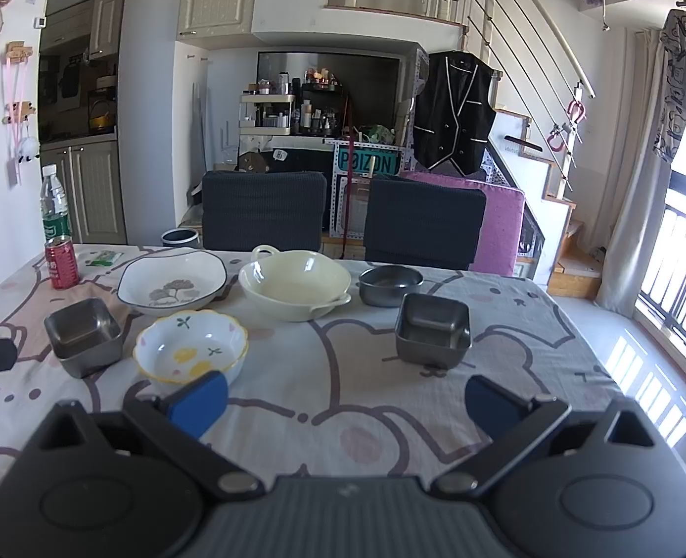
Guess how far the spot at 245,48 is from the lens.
It's 214.4 centimeters away.
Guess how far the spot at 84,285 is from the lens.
It's 57.8 centimeters away.
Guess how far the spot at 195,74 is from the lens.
It's 207.5 centimeters away.
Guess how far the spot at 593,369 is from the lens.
It's 47.4 centimeters away.
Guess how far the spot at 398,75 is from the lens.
It's 224.8 centimeters away.
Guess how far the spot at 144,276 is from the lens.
It's 60.1 centimeters away.
